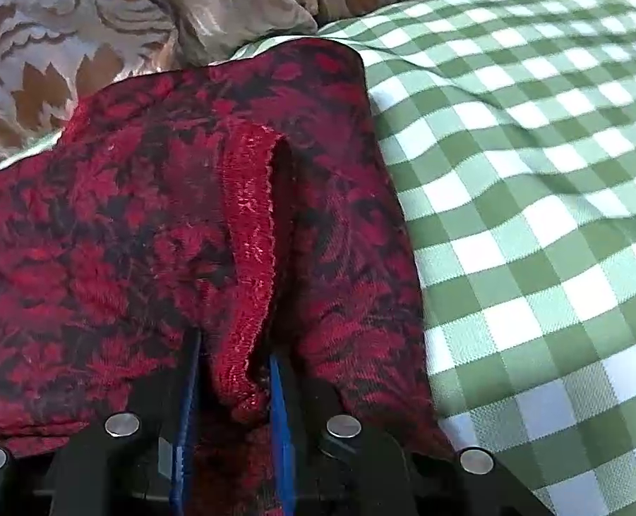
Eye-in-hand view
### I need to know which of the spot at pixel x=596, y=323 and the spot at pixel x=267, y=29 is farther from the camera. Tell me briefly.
It would be the spot at pixel x=267, y=29.

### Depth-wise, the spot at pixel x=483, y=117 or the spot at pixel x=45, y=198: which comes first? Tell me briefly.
The spot at pixel x=45, y=198, it seems.

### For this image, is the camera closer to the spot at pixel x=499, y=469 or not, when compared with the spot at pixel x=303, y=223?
Yes

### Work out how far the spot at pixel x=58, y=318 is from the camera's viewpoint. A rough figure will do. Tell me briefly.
I'd estimate 0.11 m.

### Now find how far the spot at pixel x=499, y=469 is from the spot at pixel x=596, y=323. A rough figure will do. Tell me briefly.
Best guess: 0.07 m.

